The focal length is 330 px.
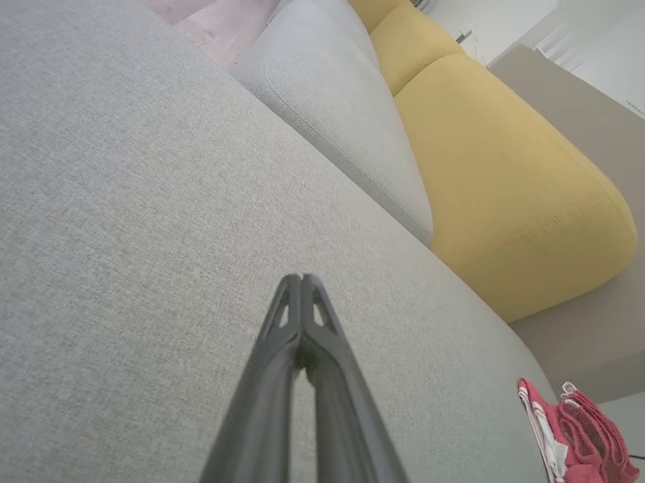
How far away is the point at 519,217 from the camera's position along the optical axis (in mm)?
740

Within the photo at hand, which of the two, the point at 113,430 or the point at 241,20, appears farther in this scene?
the point at 241,20

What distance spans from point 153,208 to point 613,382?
1088mm

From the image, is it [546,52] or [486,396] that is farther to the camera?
[546,52]

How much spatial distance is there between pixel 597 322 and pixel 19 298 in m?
1.045

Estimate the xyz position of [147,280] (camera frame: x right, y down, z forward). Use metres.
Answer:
(-0.098, 0.022, 0.176)

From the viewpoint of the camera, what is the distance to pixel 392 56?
1.885 m

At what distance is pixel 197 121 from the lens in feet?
0.945

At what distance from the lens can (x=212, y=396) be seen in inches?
6.73

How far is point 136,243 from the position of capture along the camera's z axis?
183 millimetres

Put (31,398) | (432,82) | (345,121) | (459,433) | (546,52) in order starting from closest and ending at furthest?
(31,398) < (459,433) < (345,121) < (432,82) < (546,52)

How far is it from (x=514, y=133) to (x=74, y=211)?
3.301ft

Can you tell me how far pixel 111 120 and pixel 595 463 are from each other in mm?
659

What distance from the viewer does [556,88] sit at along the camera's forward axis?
132.2 centimetres

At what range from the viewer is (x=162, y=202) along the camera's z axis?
0.210 meters

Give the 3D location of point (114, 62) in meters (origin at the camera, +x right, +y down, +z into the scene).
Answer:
(-0.169, -0.147, 0.257)

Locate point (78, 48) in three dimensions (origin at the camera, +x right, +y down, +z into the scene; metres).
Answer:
(-0.187, -0.149, 0.239)

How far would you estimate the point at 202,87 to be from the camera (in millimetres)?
331

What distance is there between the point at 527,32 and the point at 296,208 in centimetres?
194.0

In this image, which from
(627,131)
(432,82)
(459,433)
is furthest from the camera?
(432,82)

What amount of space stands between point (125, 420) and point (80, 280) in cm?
7.1

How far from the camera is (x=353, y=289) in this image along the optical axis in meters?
0.309
